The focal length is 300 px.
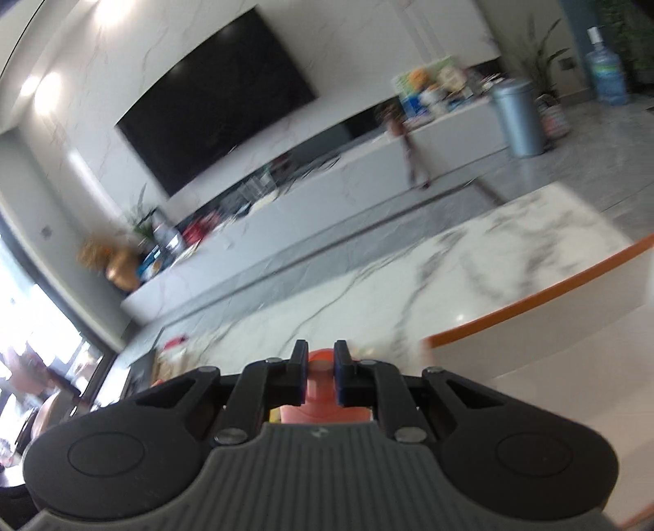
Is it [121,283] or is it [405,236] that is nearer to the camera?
[405,236]

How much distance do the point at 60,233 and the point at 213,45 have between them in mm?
2006

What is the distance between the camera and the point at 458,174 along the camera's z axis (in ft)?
4.95

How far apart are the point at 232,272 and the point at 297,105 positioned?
1.17 m

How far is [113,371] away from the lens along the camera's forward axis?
81.50 inches

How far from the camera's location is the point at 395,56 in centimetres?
141.3

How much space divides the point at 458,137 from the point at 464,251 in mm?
1314

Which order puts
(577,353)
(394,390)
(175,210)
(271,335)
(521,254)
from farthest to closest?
1. (175,210)
2. (271,335)
3. (521,254)
4. (577,353)
5. (394,390)

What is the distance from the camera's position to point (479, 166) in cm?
146.4

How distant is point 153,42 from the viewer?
1.32 meters

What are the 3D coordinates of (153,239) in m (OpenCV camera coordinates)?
(-1.251, -0.263, 2.037)

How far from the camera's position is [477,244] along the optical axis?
479 millimetres

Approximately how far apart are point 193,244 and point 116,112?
3.849ft

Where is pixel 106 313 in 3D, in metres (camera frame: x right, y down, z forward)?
(-1.935, 0.344, 2.251)

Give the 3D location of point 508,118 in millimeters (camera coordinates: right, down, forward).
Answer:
(965, -811, 1214)

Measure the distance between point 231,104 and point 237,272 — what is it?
110.4 cm

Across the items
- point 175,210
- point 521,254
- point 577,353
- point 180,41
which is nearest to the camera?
point 577,353

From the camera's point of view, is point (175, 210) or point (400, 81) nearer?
point (400, 81)

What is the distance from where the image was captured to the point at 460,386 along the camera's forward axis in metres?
0.08

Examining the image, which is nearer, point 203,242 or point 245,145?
point 245,145

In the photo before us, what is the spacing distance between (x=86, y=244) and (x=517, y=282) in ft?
9.24

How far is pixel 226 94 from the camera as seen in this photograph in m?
1.50

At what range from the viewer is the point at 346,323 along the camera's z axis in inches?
20.31
